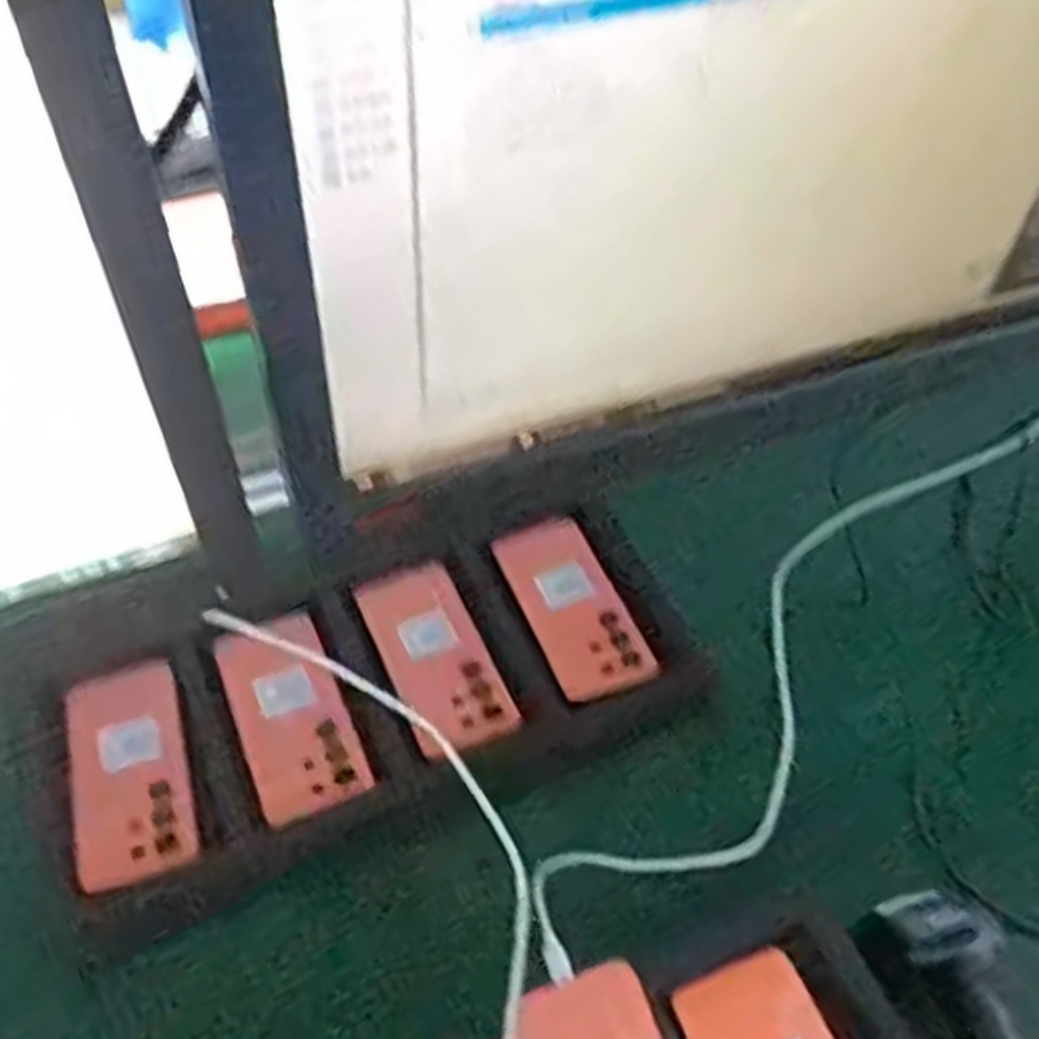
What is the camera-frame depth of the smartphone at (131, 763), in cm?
75.1
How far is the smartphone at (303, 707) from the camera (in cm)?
78.6
